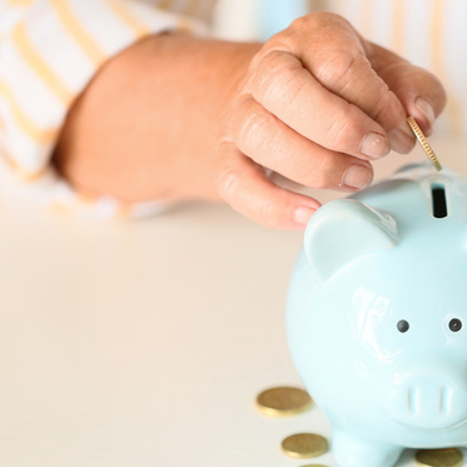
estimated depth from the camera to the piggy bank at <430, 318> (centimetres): 56
